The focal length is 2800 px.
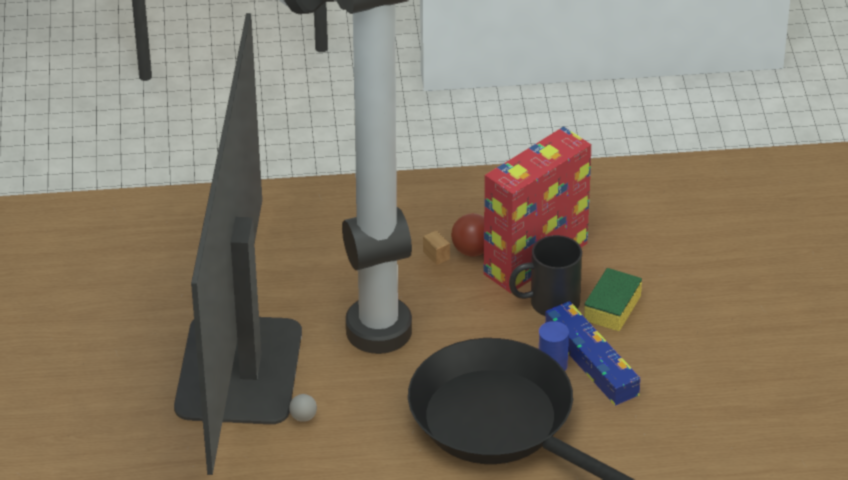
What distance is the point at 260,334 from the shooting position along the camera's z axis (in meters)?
4.194

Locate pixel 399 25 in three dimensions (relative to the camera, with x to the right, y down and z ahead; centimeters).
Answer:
(-5.3, -46.1, 601.7)

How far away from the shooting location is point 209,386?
3.803m

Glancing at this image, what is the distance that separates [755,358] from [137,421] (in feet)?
3.014

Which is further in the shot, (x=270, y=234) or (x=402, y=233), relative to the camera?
(x=270, y=234)

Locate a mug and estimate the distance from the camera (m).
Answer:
[552, 274], 4.173 m

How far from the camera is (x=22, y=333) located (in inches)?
165.89

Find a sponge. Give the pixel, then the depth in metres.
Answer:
[613,299], 4.207 metres

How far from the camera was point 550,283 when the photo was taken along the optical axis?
4185 mm

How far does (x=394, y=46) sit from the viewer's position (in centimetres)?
382.7

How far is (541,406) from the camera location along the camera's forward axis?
4085 mm

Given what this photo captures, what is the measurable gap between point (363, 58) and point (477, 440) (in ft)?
1.967

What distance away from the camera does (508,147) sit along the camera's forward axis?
5708 millimetres

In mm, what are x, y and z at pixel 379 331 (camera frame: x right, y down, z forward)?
(-66, 136, 4161)

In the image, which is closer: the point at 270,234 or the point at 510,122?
the point at 270,234

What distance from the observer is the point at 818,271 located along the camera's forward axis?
4.305 metres

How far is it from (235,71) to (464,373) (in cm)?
57.0

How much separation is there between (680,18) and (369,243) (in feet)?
6.216

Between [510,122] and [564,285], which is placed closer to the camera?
[564,285]
